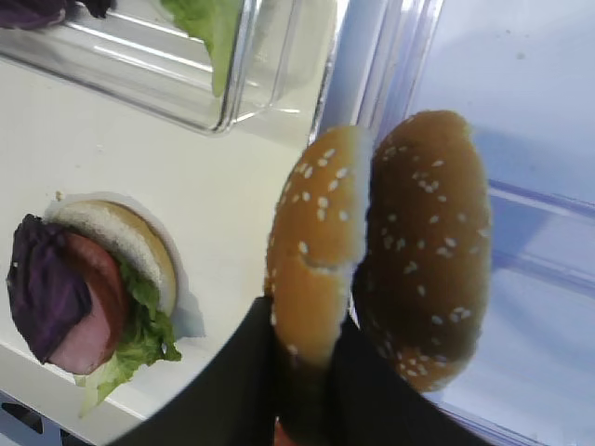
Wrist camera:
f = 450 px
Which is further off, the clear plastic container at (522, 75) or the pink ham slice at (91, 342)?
The pink ham slice.
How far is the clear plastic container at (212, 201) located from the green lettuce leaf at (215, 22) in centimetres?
Around 8.8 centimetres.
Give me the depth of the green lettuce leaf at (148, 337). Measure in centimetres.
Around 24.8 centimetres.
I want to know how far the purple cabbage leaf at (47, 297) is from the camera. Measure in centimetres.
Around 22.7 centimetres.
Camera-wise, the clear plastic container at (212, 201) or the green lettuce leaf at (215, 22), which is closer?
The green lettuce leaf.
